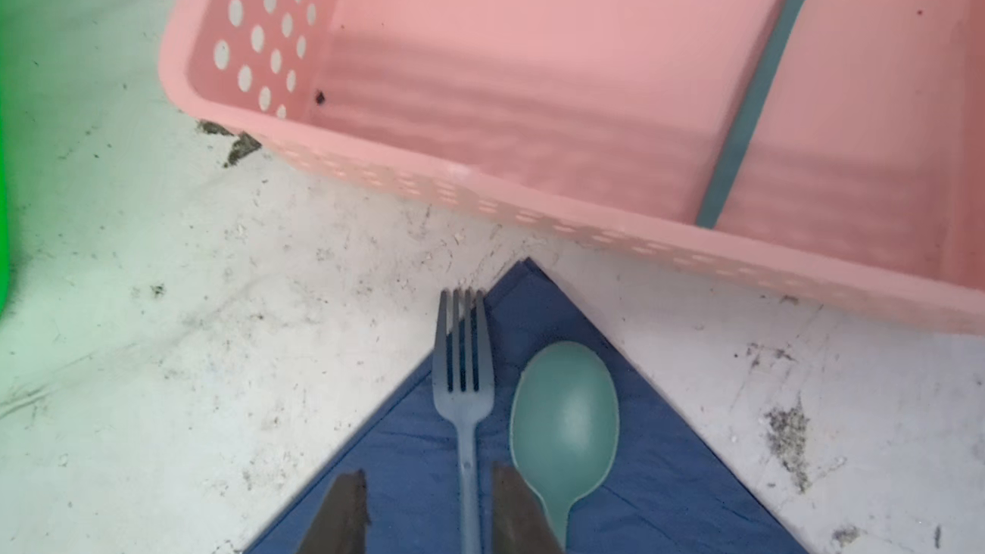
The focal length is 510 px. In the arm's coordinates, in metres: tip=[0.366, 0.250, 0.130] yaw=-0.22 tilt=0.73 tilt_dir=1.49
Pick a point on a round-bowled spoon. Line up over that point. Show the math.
Round-bowled spoon: pixel (565, 418)
Spot straight below the gripper: (450, 421)
Offset right in the picture ≈ 0.043 m
Offset up in the picture ≈ 0.001 m
Picture right, in the arm's axes = (cos(yaw), sin(yaw)) = (cos(-0.22), sin(-0.22)) = (0.976, -0.218)
Picture up, in the arm's axes = (-sin(yaw), cos(yaw)) = (0.218, 0.976)
Move = offset right * picture right + offset up * picture up = 0.043 * (0.976, -0.218) + 0.001 * (0.218, 0.976) = (0.042, -0.008) m
Target = tip + move = (0.366, 0.250) + (0.042, -0.008) = (0.408, 0.242) m
Length of the move = sqrt(0.042^2 + (-0.008)^2) = 0.043 m
Lined up already (within 0.02 m)? 0.043 >= 0.02, so no
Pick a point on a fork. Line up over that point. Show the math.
Fork: pixel (462, 378)
Spot straight below the gripper: (450, 421)
Offset right in the picture ≈ 0.005 m
Offset up in the picture ≈ 0.014 m
Picture right, in the arm's axes = (cos(yaw), sin(yaw)) = (cos(-0.22), sin(-0.22)) = (0.976, -0.218)
Picture up, in the arm's axes = (-sin(yaw), cos(yaw)) = (0.218, 0.976)
Move = offset right * picture right + offset up * picture up = 0.005 * (0.976, -0.218) + 0.014 * (0.218, 0.976) = (0.008, 0.013) m
Target = tip + move = (0.366, 0.250) + (0.008, 0.013) = (0.374, 0.263) m
Length of the move = sqrt(0.008^2 + 0.013^2) = 0.015 m
Lined up already (within 0.02 m)? 0.015 < 0.02, so yes
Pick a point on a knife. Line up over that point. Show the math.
Knife: pixel (781, 39)
Spot straight below the gripper: (450, 421)
Offset right in the picture ≈ 0.143 m
Offset up in the picture ≈ 0.143 m
Picture right, in the arm's axes = (cos(yaw), sin(yaw)) = (cos(-0.22), sin(-0.22)) = (0.976, -0.218)
Picture up, in the arm's axes = (-sin(yaw), cos(yaw)) = (0.218, 0.976)
Move = offset right * picture right + offset up * picture up = 0.143 * (0.976, -0.218) + 0.143 * (0.218, 0.976) = (0.171, 0.108) m
Target = tip + move = (0.366, 0.250) + (0.171, 0.108) = (0.537, 0.358) m
Length of the move = sqrt(0.171^2 + 0.108^2) = 0.202 m
Lined up already (within 0.02 m)? 0.202 >= 0.02, so no
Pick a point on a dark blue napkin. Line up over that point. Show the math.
Dark blue napkin: pixel (687, 550)
Spot straight below the gripper: (450, 421)
Offset right in the picture ≈ 0.084 m
Offset up in the picture ≈ -0.042 m
Picture right, in the arm's axes = (cos(yaw), sin(yaw)) = (cos(-0.22), sin(-0.22)) = (0.976, -0.218)
Picture up, in the arm's axes = (-sin(yaw), cos(yaw)) = (0.218, 0.976)
Move = offset right * picture right + offset up * picture up = 0.084 * (0.976, -0.218) + (-0.042) * (0.218, 0.976) = (0.073, -0.059) m
Target = tip + move = (0.366, 0.250) + (0.073, -0.059) = (0.439, 0.191) m
Length of the move = sqrt(0.073^2 + (-0.059)^2) = 0.094 m
Lined up already (within 0.02 m)? 0.094 >= 0.02, so no
